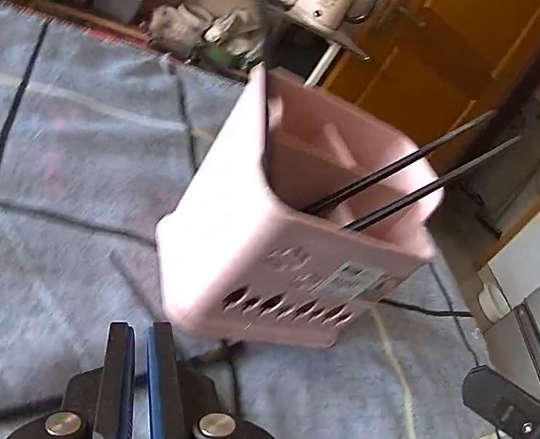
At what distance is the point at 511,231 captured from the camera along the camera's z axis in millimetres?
2738

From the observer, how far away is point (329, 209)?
28.2 cm

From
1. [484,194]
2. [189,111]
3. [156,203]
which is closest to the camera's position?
[156,203]

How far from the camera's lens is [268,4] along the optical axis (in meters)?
1.14

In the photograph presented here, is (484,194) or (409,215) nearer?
(409,215)

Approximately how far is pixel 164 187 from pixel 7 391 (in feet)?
0.68

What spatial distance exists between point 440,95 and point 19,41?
1624 mm

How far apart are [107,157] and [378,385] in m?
0.28

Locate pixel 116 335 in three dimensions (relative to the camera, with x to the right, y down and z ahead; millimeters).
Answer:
(-38, 30, 107)

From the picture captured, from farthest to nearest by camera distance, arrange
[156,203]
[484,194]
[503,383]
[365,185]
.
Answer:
[484,194]
[156,203]
[365,185]
[503,383]

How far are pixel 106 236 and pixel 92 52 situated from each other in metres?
0.26

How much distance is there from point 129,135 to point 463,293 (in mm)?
2569

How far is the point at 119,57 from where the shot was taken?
1.501 ft

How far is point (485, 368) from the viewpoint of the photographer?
0.648 feet

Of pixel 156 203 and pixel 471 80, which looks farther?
pixel 471 80

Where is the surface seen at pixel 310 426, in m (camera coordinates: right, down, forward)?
(0.033, 0.134, 0.275)

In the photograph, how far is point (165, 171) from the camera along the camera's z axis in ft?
1.19

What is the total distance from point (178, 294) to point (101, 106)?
20.4 cm

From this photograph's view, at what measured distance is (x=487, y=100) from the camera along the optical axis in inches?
68.65

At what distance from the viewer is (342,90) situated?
1.54m

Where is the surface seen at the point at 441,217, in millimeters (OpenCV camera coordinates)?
(1284, -13, 3140)

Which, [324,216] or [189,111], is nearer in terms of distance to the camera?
[324,216]

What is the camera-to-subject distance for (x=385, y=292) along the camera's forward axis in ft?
1.01
